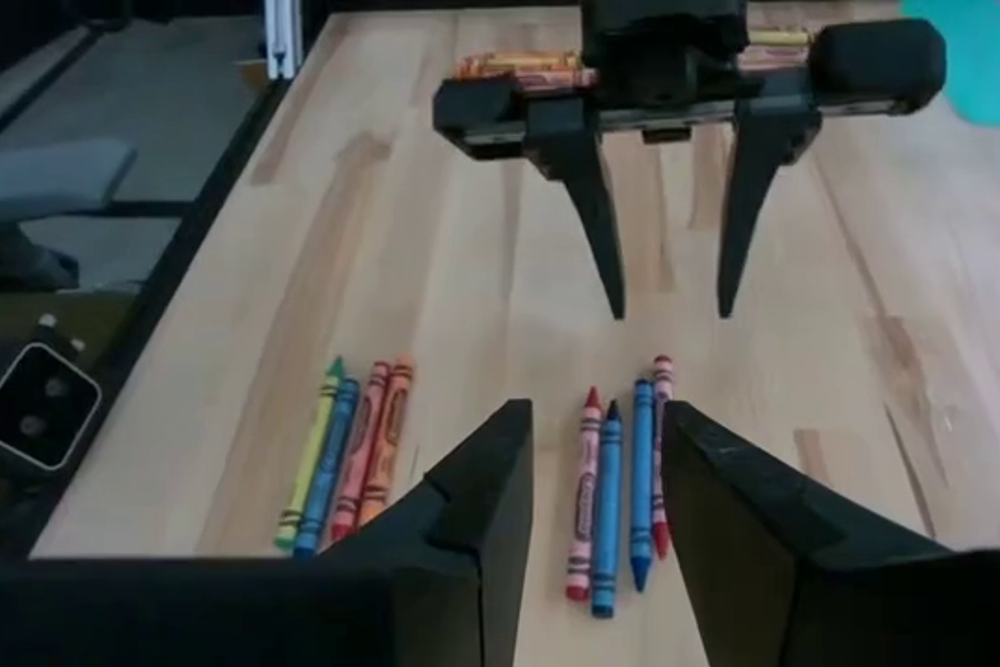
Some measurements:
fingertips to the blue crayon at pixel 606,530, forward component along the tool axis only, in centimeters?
~9.7 centimeters
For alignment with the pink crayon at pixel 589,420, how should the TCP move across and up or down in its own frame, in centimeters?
0.7 centimeters to the right, then 7.4 centimeters down
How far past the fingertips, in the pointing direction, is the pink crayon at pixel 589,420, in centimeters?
~13.9 centimeters
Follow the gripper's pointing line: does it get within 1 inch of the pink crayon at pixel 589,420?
no
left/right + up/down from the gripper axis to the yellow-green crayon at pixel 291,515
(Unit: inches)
4.5 inches to the left, then 3.9 inches down
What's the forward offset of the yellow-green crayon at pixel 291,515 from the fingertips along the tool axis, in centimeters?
~10.6 centimeters
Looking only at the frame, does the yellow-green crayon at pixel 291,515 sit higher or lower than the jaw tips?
lower
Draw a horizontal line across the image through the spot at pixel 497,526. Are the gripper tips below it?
no
